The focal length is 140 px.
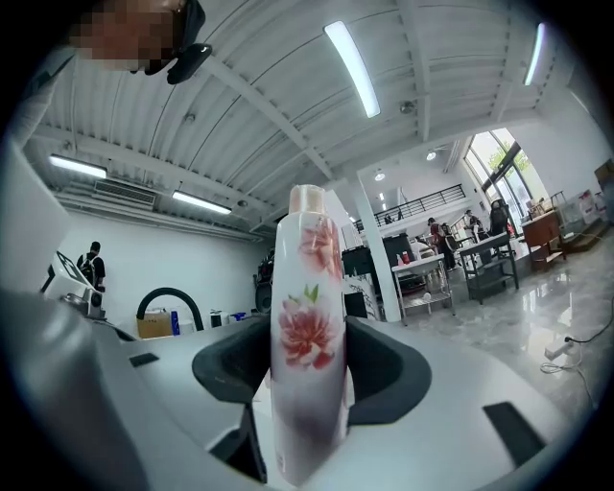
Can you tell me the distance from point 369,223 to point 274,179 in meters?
2.03

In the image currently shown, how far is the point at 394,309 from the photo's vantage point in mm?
1917

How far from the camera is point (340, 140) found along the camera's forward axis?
2076mm

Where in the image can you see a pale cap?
(307, 200)

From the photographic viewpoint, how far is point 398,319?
1.86m

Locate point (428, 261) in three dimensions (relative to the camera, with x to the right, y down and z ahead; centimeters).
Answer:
(156.5, 19.4, 158.2)

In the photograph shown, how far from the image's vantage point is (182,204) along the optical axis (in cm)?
264.2

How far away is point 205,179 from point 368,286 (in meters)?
3.23

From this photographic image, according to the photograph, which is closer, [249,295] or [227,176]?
[227,176]

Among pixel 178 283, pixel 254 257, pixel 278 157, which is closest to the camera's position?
pixel 278 157

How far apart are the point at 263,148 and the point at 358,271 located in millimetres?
2698

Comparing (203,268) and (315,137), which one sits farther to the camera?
(203,268)

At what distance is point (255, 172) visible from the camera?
8.011 feet

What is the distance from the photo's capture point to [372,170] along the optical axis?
2518 millimetres

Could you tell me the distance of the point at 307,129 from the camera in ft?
5.99

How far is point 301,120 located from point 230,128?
3.271 ft

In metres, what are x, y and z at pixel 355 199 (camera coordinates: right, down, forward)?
(0.839, -0.840, 2.479)

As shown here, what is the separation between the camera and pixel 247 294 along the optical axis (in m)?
4.12
